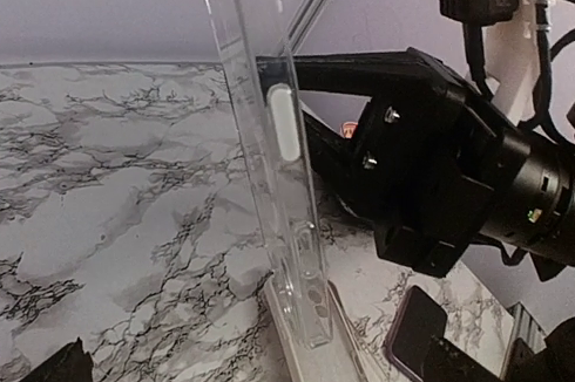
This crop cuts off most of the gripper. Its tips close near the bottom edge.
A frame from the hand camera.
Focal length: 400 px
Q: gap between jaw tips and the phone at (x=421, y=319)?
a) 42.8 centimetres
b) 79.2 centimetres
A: a)
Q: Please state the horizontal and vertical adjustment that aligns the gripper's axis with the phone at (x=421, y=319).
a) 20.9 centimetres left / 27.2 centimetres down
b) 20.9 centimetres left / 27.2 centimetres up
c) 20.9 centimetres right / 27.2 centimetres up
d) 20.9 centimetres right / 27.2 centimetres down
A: d)
